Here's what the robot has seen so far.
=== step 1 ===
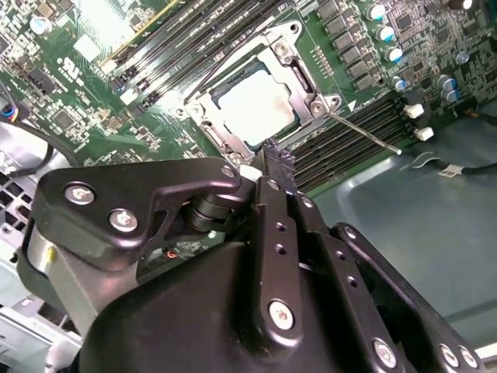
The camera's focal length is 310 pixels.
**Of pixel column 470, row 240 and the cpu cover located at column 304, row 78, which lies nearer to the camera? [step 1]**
pixel column 470, row 240

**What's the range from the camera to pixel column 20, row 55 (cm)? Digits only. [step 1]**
20

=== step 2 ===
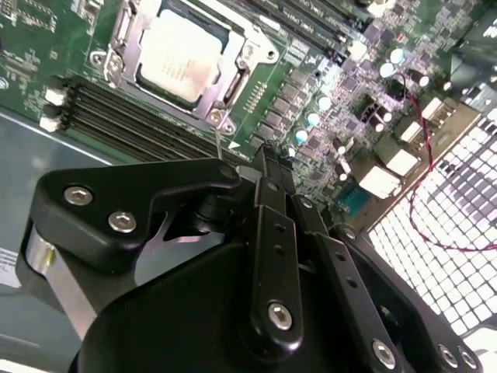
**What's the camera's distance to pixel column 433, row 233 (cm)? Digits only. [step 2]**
17

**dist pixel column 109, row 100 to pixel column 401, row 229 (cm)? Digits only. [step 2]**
21

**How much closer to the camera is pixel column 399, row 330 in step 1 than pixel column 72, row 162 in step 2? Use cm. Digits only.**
12

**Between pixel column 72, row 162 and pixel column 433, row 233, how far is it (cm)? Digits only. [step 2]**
23

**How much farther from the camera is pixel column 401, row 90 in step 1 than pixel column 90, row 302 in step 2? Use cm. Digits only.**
14

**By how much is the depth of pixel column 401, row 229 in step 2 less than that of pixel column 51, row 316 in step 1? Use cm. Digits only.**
4

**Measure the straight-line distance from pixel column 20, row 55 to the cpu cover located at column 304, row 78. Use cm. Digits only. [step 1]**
19

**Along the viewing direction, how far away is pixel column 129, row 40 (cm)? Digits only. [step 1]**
19

